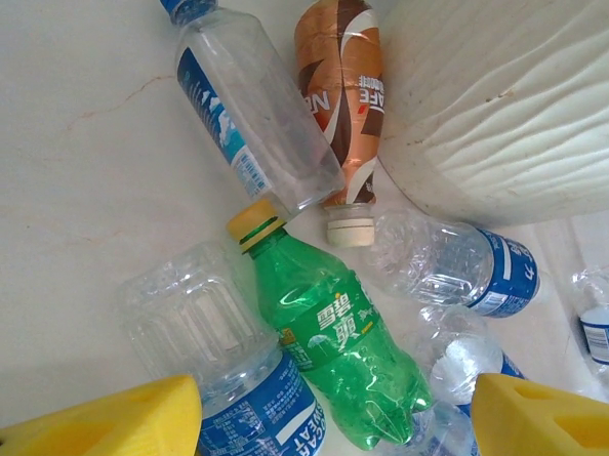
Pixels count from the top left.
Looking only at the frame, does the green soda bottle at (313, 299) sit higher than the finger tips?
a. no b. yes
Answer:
b
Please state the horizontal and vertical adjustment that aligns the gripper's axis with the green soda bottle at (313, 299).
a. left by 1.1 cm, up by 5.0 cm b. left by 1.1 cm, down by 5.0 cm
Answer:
b
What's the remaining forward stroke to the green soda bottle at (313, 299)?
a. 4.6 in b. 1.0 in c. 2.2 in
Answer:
a
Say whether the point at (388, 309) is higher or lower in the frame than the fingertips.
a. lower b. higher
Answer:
b
